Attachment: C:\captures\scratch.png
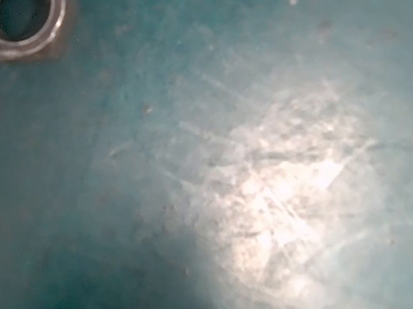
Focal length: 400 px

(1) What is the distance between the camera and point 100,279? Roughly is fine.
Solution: 89 millimetres.
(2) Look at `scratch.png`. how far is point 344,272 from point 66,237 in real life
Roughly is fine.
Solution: 63 millimetres.
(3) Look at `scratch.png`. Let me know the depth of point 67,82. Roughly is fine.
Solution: 83 millimetres.
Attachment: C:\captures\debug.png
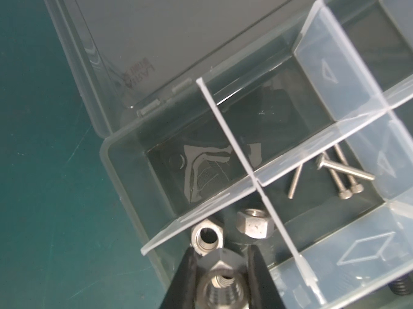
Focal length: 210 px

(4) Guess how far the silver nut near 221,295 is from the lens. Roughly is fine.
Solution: 90 millimetres.
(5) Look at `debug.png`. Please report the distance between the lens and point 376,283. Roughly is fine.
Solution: 94 millimetres.
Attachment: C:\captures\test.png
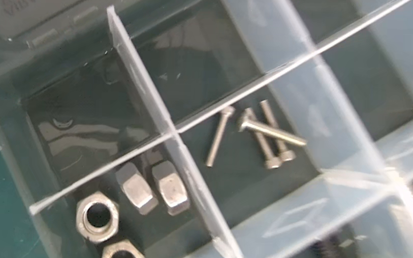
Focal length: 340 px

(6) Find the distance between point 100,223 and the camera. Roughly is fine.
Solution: 194 millimetres.
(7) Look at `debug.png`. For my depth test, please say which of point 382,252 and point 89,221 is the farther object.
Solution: Point 89,221.
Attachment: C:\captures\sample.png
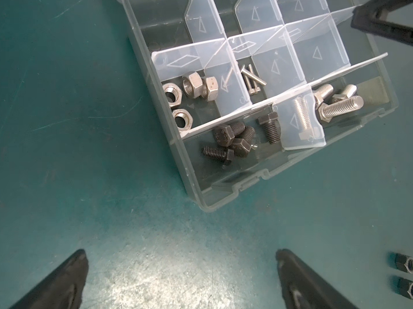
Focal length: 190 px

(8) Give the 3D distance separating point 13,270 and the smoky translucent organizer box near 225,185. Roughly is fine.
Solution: 196 millimetres.
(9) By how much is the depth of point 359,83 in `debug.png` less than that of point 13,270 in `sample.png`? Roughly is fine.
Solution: 39 millimetres.
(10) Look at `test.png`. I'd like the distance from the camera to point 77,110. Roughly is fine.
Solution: 195 millimetres.
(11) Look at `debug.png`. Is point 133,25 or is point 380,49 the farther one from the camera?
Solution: Point 133,25.
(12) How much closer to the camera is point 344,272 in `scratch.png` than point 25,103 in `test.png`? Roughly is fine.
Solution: 89 millimetres.
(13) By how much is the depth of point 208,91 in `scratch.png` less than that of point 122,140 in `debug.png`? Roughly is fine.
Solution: 50 millimetres.
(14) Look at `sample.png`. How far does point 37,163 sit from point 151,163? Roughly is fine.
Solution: 102 millimetres.
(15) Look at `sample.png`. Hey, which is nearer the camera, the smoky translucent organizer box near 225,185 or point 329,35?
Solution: The smoky translucent organizer box near 225,185.
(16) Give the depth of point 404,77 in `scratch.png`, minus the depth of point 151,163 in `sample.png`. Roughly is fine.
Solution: -99 millimetres.
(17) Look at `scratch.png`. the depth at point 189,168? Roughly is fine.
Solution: 90 millimetres.
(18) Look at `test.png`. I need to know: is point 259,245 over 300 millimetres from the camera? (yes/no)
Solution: No.
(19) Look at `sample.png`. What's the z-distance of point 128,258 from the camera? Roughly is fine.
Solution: 177 millimetres.
